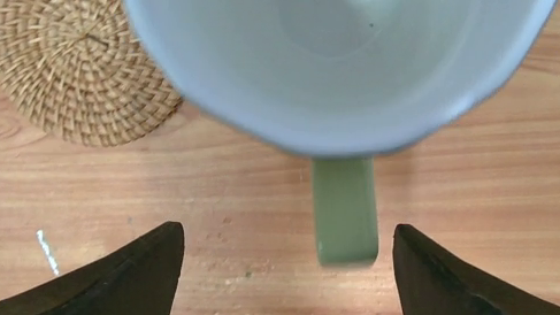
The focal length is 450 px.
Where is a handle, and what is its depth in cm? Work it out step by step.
Pixel: (346, 222)
Edges: (315, 214), (375, 211)
Size in the image = √((375 - 315)² + (214 - 211)²) = 60 px
Physical size ≈ 1.4 cm
Depth = focal length × physical size / size in the image = 450 × 1.4 / 60 = 10.5 cm
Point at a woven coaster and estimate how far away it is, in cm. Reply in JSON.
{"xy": [73, 67], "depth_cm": 20.4}
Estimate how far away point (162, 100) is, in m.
0.206
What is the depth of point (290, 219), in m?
0.223
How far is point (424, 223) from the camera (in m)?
0.219
